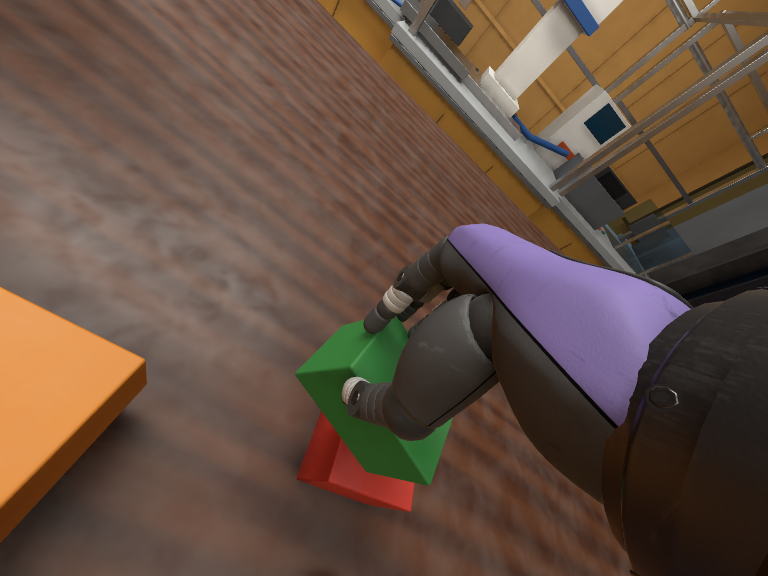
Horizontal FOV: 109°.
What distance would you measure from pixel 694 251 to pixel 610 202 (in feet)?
3.461

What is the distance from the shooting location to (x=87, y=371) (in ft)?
0.501

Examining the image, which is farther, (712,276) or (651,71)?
(651,71)

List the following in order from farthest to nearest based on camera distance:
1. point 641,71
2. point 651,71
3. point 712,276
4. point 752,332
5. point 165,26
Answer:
1. point 641,71
2. point 651,71
3. point 712,276
4. point 165,26
5. point 752,332

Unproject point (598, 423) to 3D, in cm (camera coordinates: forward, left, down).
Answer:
(4.7, -3.7, 2.3)

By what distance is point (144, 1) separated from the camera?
0.449 m

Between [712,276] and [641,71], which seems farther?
[641,71]

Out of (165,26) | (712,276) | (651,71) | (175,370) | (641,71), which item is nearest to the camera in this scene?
(175,370)

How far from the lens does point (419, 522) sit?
0.328m

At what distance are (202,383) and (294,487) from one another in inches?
5.36

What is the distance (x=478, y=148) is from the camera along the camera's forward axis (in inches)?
68.73

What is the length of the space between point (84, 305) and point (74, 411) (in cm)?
15.1

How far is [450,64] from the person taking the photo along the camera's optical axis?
1.601 meters

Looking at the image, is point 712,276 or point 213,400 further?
point 712,276

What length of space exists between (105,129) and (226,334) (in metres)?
0.282

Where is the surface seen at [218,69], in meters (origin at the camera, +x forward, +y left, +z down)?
(0.479, 0.287, -0.379)

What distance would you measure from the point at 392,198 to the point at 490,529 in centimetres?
60.0

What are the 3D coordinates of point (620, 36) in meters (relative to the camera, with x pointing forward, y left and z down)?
(4.109, -3.520, -3.743)

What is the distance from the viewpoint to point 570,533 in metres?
0.469

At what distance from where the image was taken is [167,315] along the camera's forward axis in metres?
0.275

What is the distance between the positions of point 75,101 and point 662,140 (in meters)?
7.239

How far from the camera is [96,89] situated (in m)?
0.337

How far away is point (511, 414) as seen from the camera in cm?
52.1
